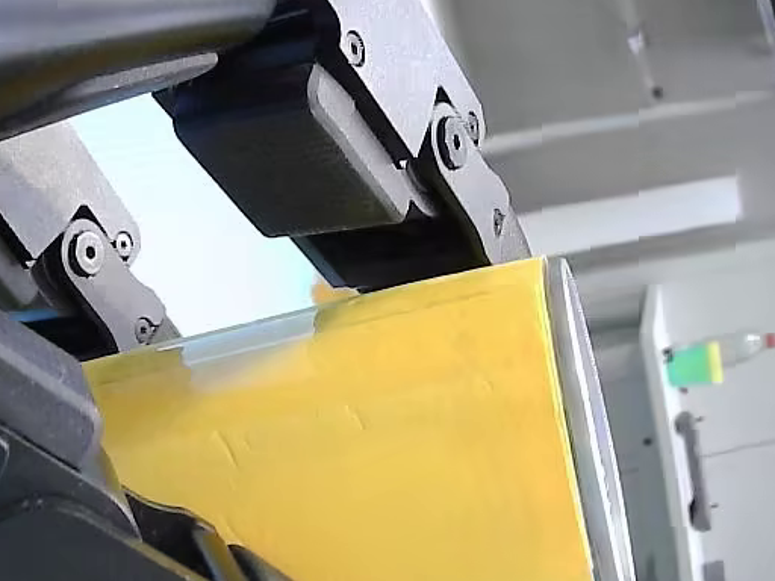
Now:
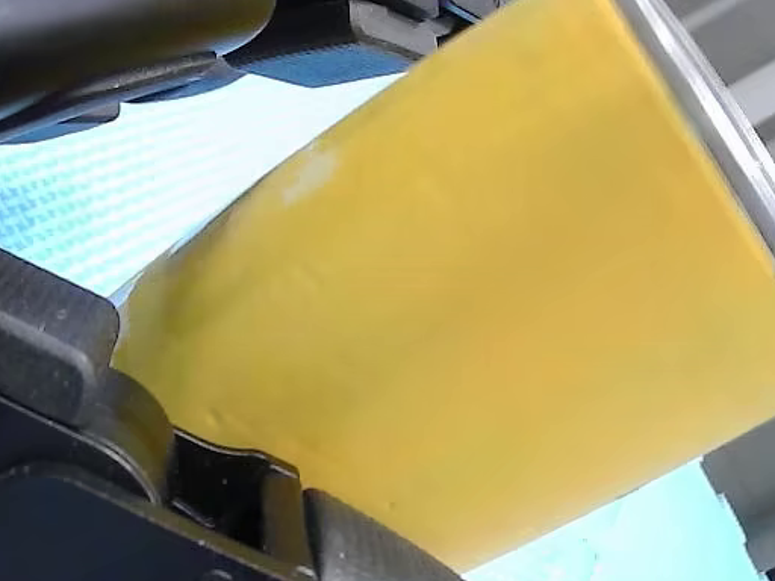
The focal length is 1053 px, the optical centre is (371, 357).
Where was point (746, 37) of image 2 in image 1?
[634, 158]
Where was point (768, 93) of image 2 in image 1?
[634, 218]
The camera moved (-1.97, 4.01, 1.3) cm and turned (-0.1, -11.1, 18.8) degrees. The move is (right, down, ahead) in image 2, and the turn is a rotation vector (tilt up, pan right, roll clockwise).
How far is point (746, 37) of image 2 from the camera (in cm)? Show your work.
Match in image 1: (634, 158)
Lens distortion: too large to triangulate
Depth by eye ≈ 234.2 cm
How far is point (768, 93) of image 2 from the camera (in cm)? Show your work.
Match in image 1: (634, 218)
Lens distortion: too large to triangulate
Depth by eye ≈ 240.4 cm
